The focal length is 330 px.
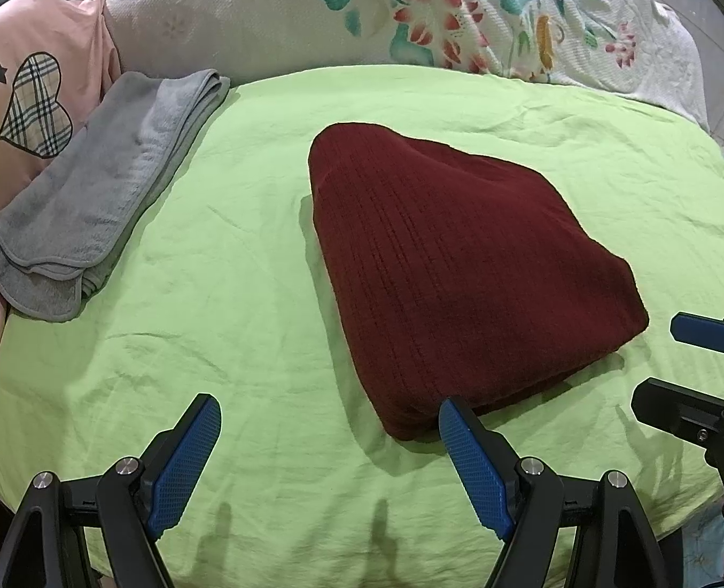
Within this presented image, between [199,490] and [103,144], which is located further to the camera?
[103,144]

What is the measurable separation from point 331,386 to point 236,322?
3.63 inches

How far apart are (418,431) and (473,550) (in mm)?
86

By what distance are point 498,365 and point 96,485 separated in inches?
7.04

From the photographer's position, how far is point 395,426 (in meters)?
0.176

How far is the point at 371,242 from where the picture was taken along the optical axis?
207mm

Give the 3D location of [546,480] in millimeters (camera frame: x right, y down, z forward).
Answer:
(51, 49, 68)

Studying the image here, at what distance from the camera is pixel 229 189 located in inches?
13.74

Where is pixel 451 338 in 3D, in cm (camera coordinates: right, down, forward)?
(4.7, 2.3, 16.8)

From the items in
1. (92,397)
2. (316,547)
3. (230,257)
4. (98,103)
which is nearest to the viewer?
(316,547)

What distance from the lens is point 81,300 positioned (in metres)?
0.263

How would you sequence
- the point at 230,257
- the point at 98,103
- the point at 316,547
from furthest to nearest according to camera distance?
the point at 98,103 > the point at 230,257 > the point at 316,547

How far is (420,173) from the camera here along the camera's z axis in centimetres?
23.3

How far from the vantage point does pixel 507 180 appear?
278 mm

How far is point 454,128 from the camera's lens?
41.1cm

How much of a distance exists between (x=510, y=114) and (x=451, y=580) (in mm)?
572

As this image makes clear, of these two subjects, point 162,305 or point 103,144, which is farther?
point 103,144

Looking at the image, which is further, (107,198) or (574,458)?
(107,198)

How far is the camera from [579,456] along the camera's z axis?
0.169m

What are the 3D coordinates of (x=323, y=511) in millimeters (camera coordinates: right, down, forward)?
(-20, 128, 163)

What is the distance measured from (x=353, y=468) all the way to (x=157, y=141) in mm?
464

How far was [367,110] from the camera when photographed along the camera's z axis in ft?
1.409

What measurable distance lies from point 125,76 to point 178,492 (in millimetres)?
668
